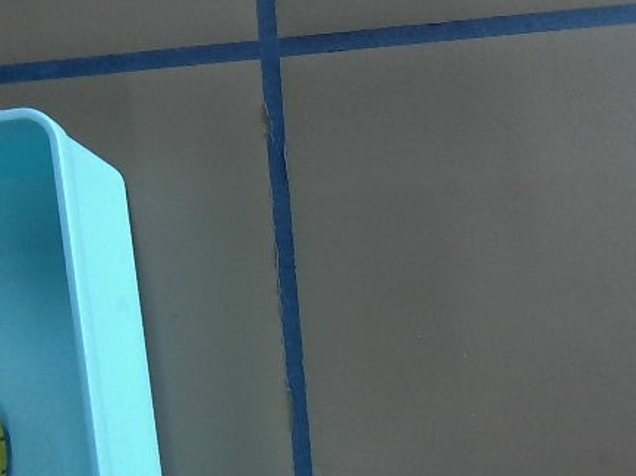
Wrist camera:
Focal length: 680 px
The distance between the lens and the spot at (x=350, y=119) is 36.6 centimetres.
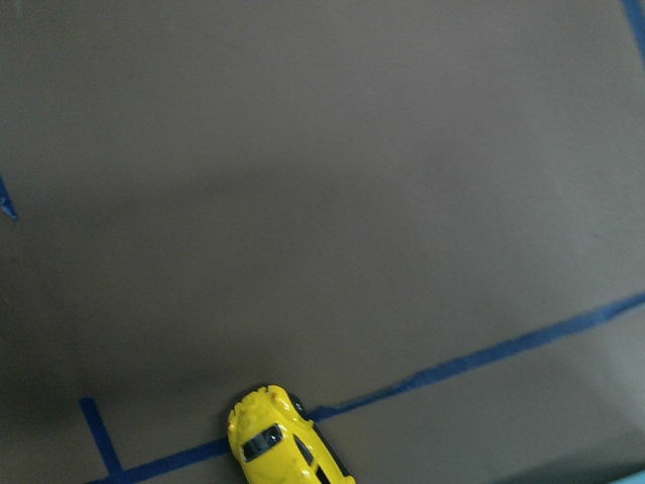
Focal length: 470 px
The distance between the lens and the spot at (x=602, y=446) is 28.3 centimetres.
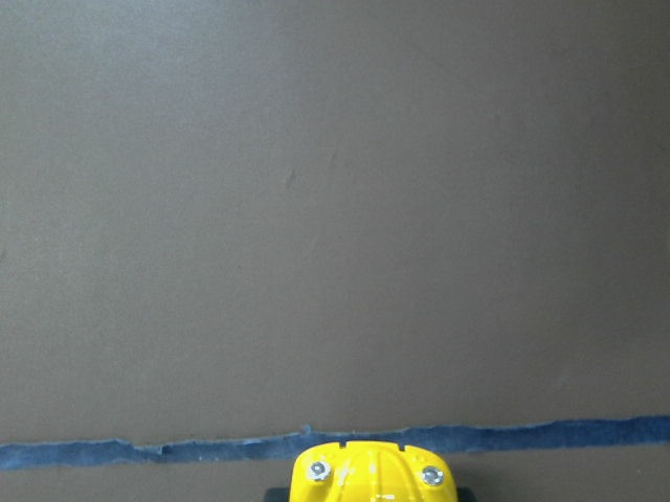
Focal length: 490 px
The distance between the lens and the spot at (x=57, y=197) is 21.5 centimetres.
